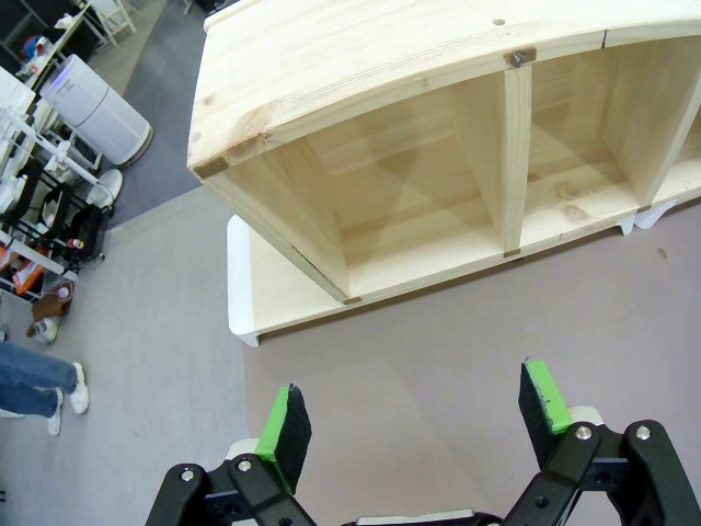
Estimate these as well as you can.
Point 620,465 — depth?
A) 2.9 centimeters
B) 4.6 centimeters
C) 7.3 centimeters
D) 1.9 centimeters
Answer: C)
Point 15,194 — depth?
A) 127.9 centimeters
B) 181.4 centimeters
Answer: A)
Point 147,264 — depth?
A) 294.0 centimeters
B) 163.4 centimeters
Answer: B)
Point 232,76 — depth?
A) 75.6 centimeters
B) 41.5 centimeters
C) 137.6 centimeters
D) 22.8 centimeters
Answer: D)
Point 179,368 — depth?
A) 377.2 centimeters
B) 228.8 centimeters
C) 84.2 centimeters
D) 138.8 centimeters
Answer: D)
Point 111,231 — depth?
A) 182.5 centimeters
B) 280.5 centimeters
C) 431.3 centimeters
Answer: A)
